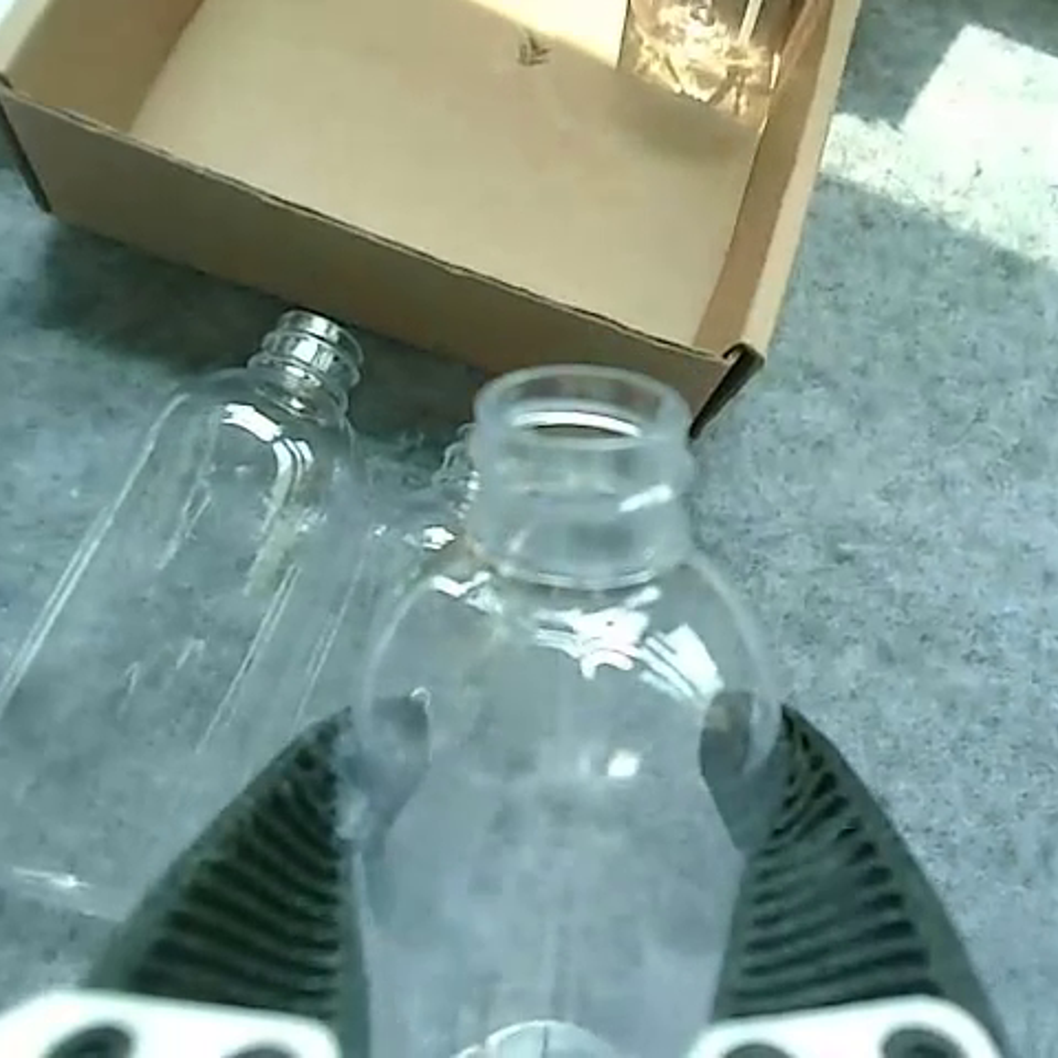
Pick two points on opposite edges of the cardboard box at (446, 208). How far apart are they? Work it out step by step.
True span ~ 15.9 cm
Edge pixels: (45, 208), (805, 208)
Apparent span = 805 - 45 = 760 px
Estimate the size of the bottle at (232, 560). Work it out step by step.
True span ~ 11.5 cm
Edge pixels: (35, 894), (359, 348)
Apparent span = sqrt((359 - 35)**2 + (894 - 348)**2) = 635 px
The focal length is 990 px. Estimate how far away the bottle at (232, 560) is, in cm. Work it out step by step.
Distance from the camera = focal length * true span / apparent span = 990 * 11.5 / 635 = 17.9 cm
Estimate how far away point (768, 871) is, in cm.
9.8
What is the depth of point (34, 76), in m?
0.186
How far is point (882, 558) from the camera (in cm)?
22.5
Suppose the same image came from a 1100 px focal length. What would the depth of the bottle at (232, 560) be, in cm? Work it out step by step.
Distance from the camera = focal length * true span / apparent span = 1100 * 11.5 / 635 = 19.9 cm
